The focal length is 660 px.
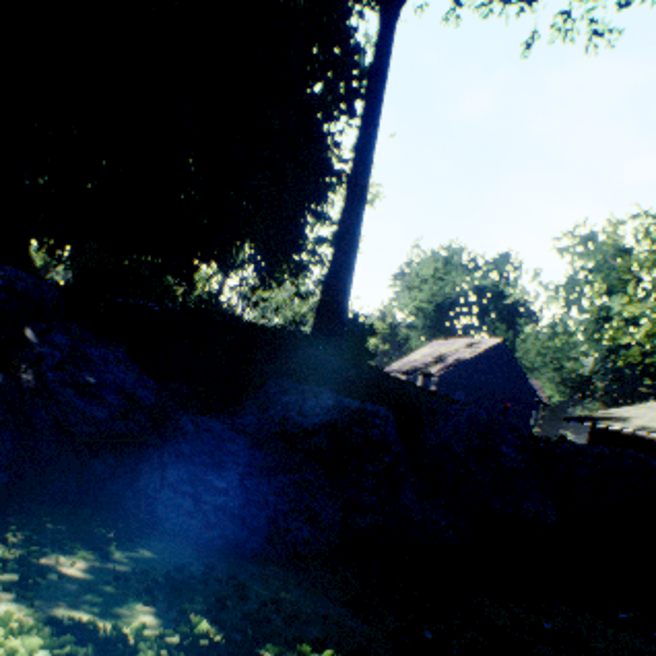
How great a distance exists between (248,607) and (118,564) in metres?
1.40

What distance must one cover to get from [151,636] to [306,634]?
1.48m

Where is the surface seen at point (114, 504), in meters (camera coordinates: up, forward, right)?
(-2.25, 7.90, -2.74)

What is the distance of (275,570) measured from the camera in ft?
23.4

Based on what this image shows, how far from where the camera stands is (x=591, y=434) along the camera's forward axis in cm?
3486

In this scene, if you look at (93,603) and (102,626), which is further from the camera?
(93,603)

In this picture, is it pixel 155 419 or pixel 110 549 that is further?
pixel 155 419

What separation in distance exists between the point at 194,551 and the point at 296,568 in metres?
1.21

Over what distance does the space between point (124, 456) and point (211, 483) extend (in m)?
1.21

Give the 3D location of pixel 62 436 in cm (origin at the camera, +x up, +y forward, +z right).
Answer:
(-132, 754, -322)

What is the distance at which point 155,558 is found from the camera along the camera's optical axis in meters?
6.54

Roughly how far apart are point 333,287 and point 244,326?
176 inches

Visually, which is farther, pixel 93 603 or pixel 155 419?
pixel 155 419

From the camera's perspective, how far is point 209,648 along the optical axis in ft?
14.9

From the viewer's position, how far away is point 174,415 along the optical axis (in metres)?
8.89

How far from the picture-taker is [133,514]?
307 inches

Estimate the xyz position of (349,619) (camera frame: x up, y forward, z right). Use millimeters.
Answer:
(-2810, 6017, 189)

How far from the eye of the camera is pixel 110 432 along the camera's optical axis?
25.0 ft

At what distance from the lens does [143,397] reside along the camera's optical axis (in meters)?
8.18

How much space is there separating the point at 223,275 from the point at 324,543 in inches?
2143

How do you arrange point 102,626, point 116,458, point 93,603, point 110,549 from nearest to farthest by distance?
point 102,626 < point 93,603 < point 110,549 < point 116,458

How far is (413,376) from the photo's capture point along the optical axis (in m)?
63.3

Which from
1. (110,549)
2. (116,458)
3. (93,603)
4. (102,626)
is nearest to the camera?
(102,626)
